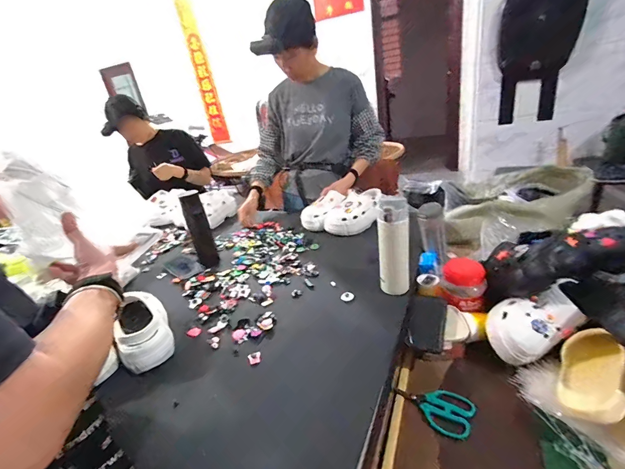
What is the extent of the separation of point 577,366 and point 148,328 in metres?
0.797

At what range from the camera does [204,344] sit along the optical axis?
0.684m

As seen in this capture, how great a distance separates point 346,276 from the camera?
32.56 inches

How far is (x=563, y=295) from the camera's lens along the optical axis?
2.022 ft

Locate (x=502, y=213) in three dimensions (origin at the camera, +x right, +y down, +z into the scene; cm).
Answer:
(63.4, -7.1, 107.0)

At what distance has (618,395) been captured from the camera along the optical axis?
46.5cm

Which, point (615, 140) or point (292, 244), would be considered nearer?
point (292, 244)

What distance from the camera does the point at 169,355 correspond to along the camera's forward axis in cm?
66.4

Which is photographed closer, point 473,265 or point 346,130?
point 473,265

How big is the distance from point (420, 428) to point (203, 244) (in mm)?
736

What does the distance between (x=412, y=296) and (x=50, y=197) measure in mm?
737

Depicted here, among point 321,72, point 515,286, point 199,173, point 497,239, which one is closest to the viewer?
point 515,286

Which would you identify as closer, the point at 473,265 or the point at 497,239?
the point at 473,265

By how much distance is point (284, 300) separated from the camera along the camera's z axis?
780mm

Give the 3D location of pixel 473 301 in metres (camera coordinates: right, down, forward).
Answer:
(0.366, 0.153, 0.729)

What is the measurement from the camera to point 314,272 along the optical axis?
2.840ft

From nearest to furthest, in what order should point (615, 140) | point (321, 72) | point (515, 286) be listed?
point (515, 286) → point (321, 72) → point (615, 140)

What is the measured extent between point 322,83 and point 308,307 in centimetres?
84.1

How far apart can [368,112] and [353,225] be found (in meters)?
0.486

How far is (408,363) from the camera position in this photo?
661 mm

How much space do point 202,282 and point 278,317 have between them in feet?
0.984

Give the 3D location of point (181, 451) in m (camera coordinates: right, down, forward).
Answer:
(-0.186, 0.307, 0.454)

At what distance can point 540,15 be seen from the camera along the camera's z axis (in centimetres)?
210.8
